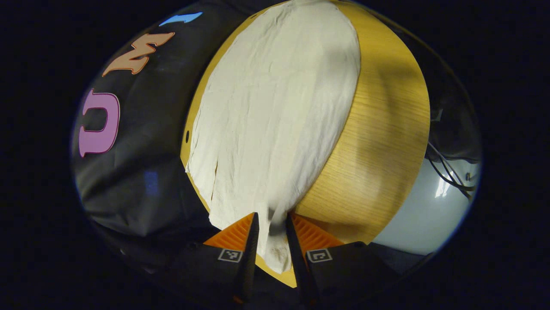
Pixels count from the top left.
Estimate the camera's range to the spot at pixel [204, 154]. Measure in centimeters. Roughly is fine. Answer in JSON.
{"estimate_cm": 31}

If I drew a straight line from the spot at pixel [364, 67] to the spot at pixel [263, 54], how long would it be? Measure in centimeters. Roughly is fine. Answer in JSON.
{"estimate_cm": 18}

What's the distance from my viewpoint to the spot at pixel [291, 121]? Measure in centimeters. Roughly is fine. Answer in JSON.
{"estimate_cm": 13}

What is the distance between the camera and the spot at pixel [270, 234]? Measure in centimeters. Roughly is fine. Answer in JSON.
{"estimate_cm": 13}

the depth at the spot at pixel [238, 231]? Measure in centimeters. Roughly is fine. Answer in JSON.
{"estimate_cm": 9}

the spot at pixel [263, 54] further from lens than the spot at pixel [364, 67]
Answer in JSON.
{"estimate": true}

